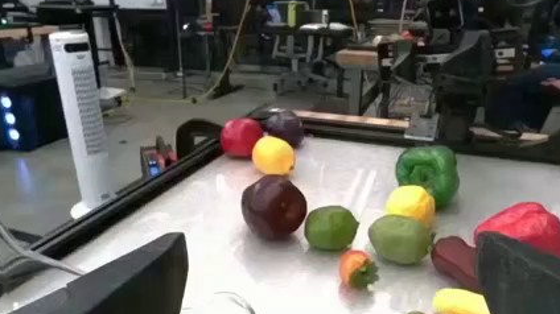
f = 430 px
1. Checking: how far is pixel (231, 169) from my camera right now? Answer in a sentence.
In this image, the depth of pixel (231, 169) is roughly 0.637m.
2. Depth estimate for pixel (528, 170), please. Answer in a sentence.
Measured from the camera, pixel (528, 170) is 0.638m away.
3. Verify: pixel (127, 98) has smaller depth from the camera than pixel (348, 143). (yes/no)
no
